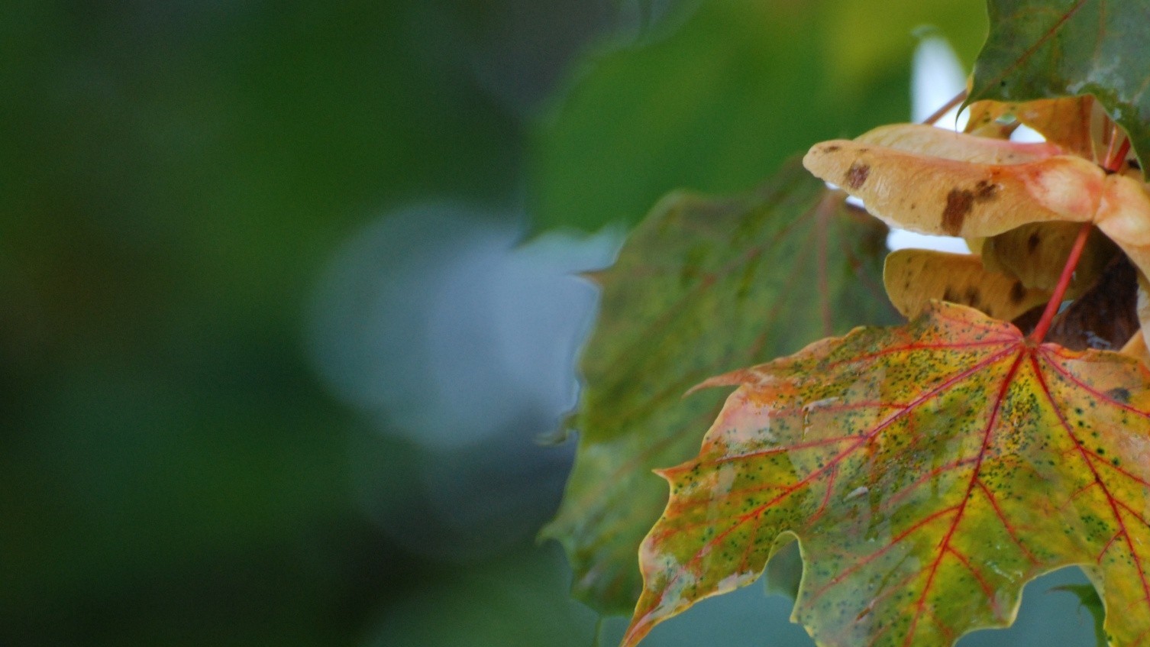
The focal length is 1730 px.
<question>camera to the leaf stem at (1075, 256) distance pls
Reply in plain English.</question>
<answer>From where the picture was taken, the leaf stem at (1075, 256) is about 0.255 m away.</answer>
